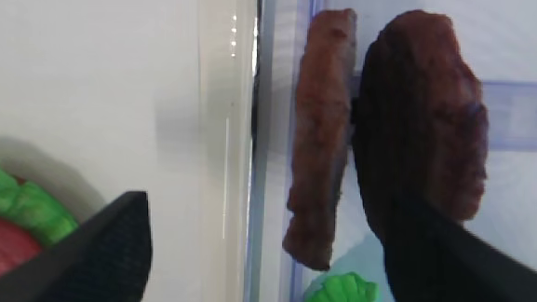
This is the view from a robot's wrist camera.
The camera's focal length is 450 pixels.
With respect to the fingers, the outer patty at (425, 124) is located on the right.
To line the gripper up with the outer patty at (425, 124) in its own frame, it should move 1.8 in to the right and 0.8 in up.
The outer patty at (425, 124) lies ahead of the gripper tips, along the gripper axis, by 0.6 in.
